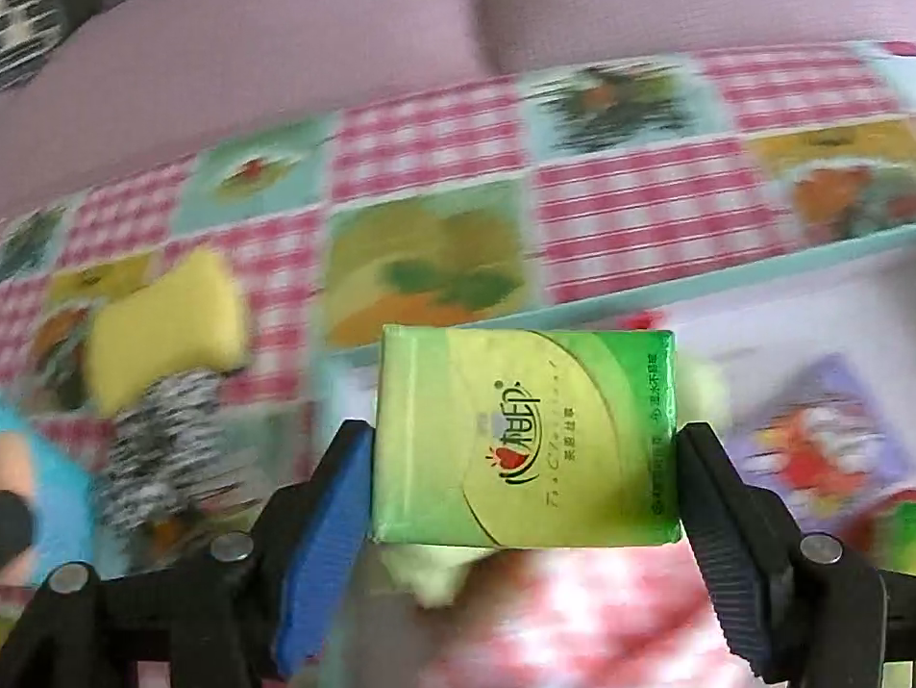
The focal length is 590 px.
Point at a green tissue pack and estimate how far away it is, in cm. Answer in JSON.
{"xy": [524, 435], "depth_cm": 11.2}
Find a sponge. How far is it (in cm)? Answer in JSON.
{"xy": [168, 329], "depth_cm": 25.8}
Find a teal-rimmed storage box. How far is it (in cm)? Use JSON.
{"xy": [807, 262], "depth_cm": 22.8}
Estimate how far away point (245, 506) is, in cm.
23.1
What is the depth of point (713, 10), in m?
0.419
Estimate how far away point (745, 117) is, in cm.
32.3
